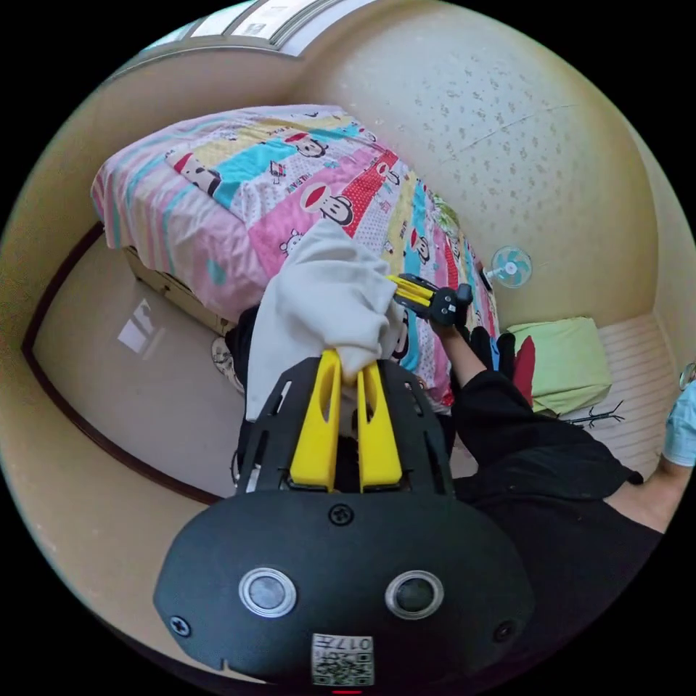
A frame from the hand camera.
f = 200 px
Quick one: depth of the spot at pixel column 219, row 361, in cm?
Answer:
approx. 80 cm
The spot at pixel column 248, row 521 is it farther from camera than the spot at pixel column 511, row 268?
Answer:
no
Find the distance between the spot at pixel column 487, row 205 and the camera. Report lengths in cm.
Answer:
approx. 116 cm
How far into the scene is the spot at pixel column 448, row 221, counting from the camera, in cm?
Answer:
approx. 117 cm
Tell me which of the spot at pixel column 380, row 241 and the spot at pixel column 219, row 291 is more distant from the lens.
Answer:
the spot at pixel column 380, row 241
Please compute the straight-line distance between the spot at pixel column 448, row 221 and the spot at pixel column 511, row 268. Report lengths in cm.
Answer:
approx. 66 cm
